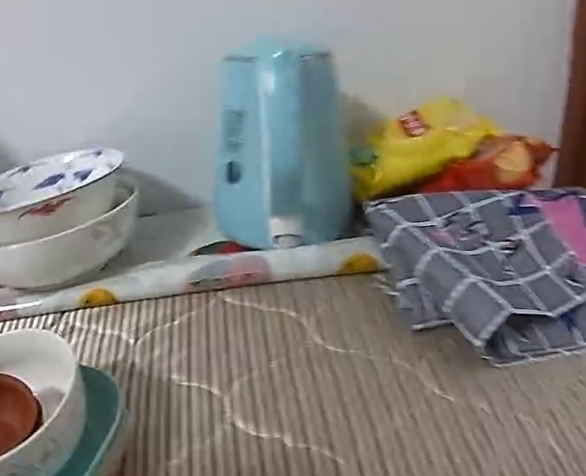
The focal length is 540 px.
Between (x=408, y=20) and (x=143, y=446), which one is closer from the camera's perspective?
(x=143, y=446)

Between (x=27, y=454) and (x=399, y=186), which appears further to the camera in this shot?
(x=399, y=186)

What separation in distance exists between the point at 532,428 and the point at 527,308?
97mm

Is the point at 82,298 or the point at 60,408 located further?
the point at 82,298

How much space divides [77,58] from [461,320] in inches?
19.37

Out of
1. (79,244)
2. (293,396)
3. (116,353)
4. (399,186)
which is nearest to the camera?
(293,396)

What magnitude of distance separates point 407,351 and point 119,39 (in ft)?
1.494

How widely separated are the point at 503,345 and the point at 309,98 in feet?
0.906

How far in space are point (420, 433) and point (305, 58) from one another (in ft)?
1.044

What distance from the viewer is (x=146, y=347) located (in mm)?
429

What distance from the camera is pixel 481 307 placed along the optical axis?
384 mm

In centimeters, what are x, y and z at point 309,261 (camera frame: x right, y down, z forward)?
(1.5, 2.1, 49.9)

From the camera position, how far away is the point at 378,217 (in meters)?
0.487

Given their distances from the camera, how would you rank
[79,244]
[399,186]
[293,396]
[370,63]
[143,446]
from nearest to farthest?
1. [143,446]
2. [293,396]
3. [79,244]
4. [399,186]
5. [370,63]

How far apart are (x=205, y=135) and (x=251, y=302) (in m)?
0.248

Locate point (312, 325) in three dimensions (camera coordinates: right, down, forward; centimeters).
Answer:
(1.6, 7.4, 45.2)

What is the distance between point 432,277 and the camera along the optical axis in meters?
0.423

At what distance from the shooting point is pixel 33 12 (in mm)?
526

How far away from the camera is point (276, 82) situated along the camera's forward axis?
1.428 ft

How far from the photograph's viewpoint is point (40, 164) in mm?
587

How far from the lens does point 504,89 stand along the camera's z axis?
67.1 cm

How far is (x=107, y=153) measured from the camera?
0.577m

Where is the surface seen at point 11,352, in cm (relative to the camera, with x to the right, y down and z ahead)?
(-19.3, 7.0, 32.6)
